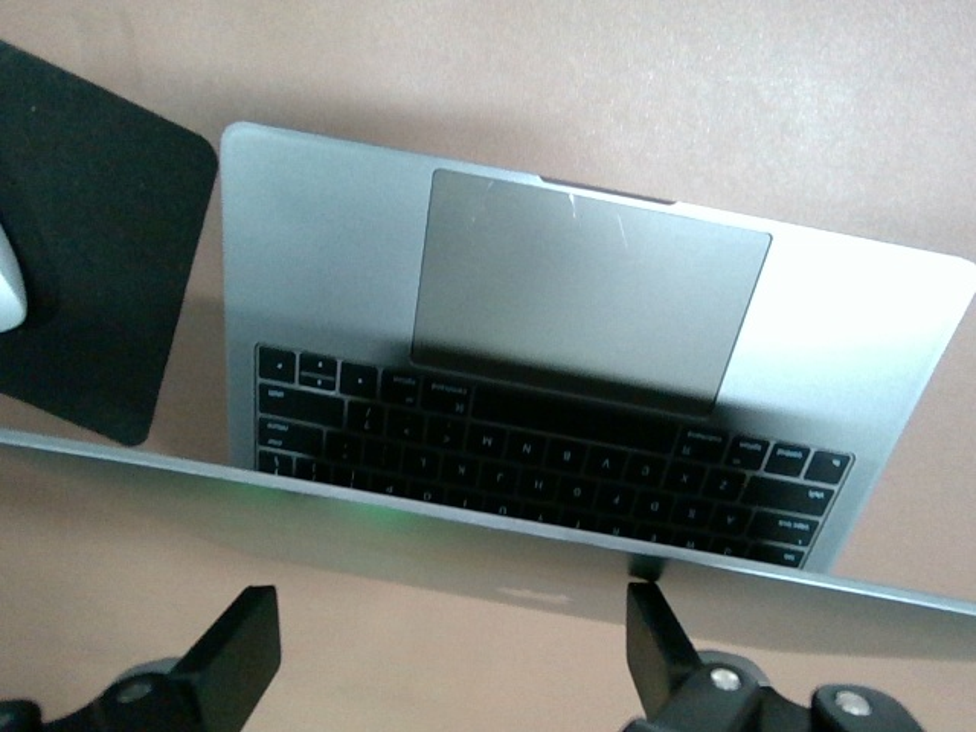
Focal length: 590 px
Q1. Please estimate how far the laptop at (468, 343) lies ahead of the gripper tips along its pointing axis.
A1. ~3.9 in

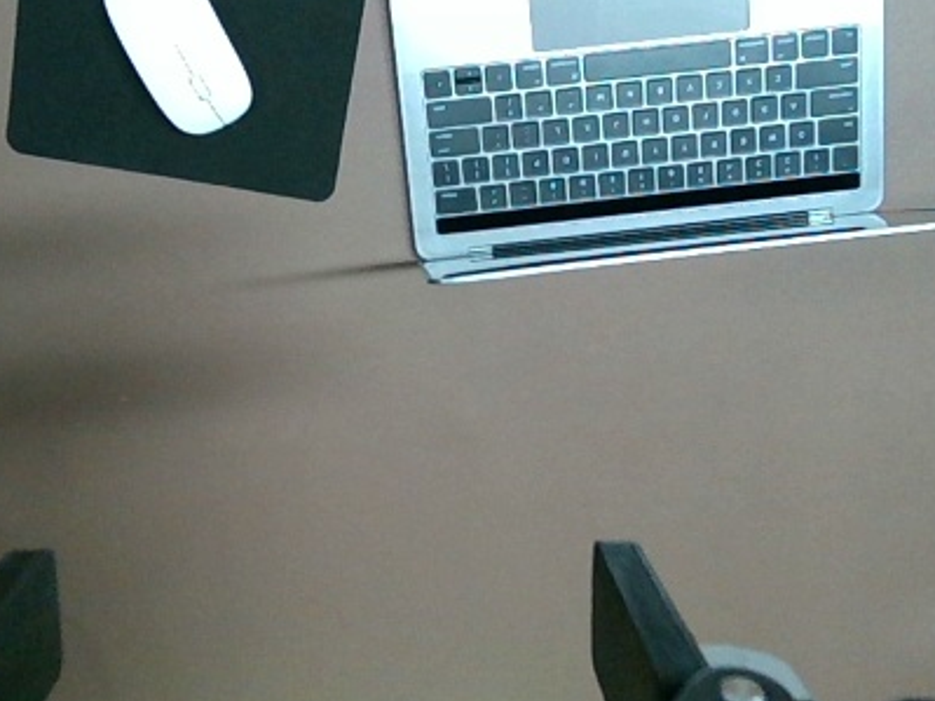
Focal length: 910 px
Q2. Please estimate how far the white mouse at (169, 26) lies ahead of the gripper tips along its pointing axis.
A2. ~15.0 in

